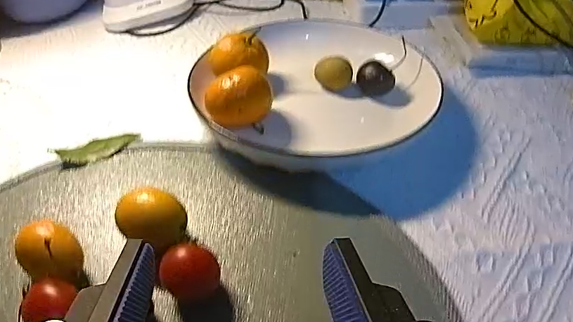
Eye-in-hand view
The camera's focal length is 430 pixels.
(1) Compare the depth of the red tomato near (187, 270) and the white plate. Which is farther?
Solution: the white plate
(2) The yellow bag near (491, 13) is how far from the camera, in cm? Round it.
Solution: 32 centimeters
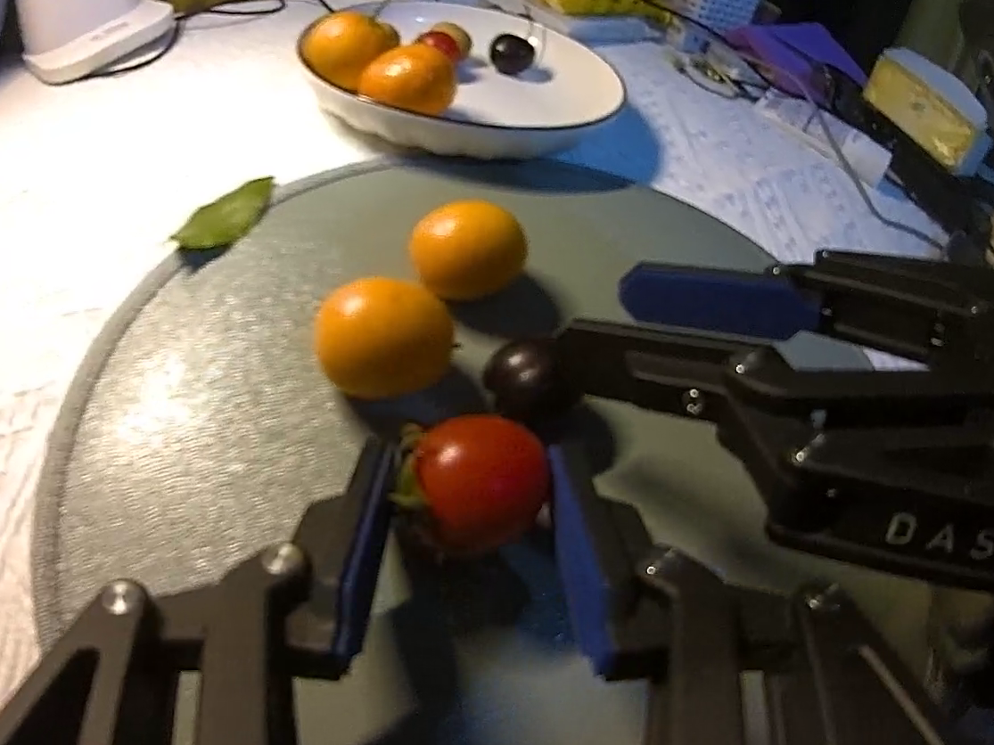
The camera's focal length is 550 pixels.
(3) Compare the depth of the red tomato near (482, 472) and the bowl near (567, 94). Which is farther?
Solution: the bowl
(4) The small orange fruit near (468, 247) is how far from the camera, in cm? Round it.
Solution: 16 centimeters
